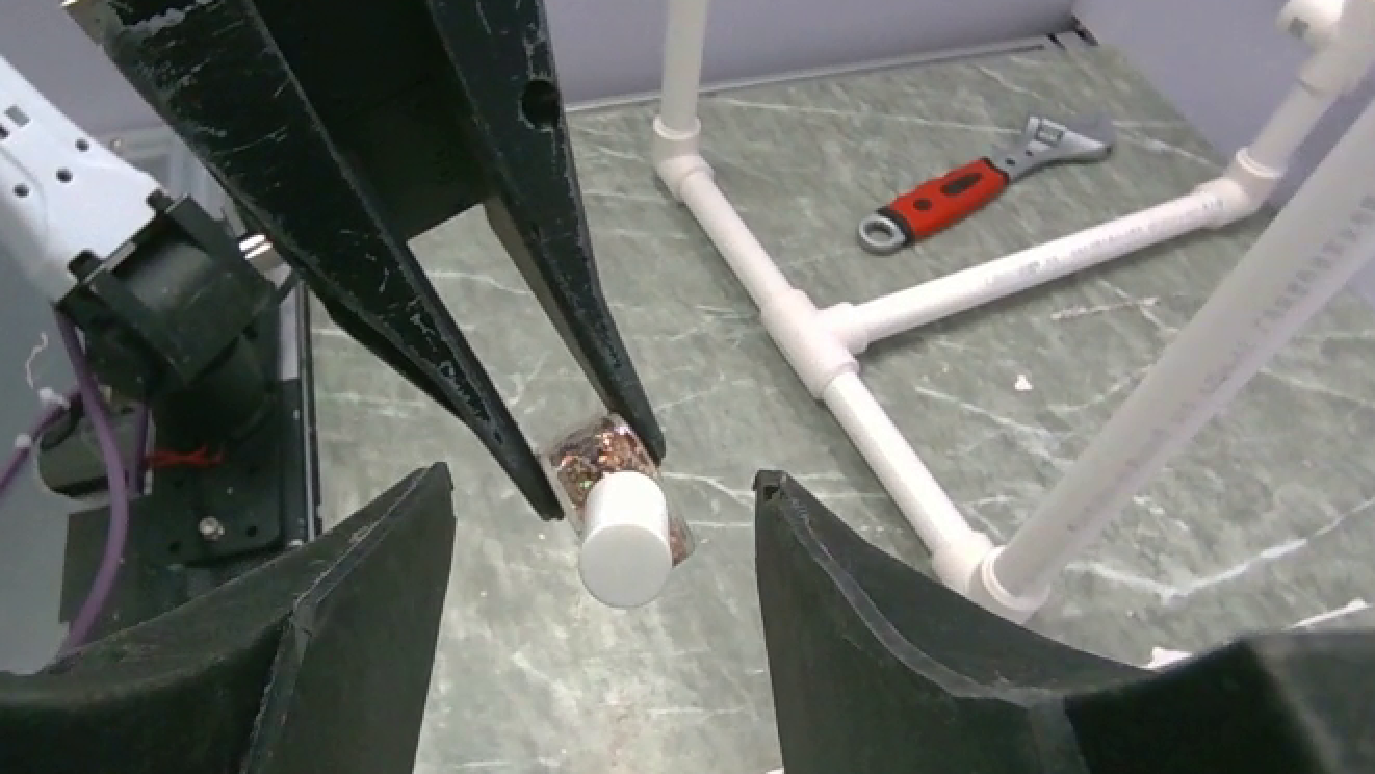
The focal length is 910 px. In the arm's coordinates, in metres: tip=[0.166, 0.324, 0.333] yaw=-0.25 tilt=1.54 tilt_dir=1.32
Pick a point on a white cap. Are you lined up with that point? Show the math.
White cap: pixel (625, 552)
Where the gripper would land, going straight down: (598, 517)
Offset right in the picture ~ 0.005 m
Offset up in the picture ~ -0.005 m
Picture right, in the arm's axes = (cos(yaw), sin(yaw)) = (cos(-0.25), sin(-0.25)) = (0.969, -0.247)
Picture up, in the arm's axes = (-sin(yaw), cos(yaw)) = (0.247, 0.969)
Move = offset right * picture right + offset up * picture up = 0.005 * (0.969, -0.247) + (-0.005) * (0.247, 0.969) = (0.004, -0.006) m
New position = tip + move = (0.166, 0.324) + (0.004, -0.006) = (0.170, 0.318) m
Distance to move = sqrt(0.004**2 + (-0.006)**2) = 0.007 m
Lined up (within 0.02 m)? 0.007 < 0.02, so yes
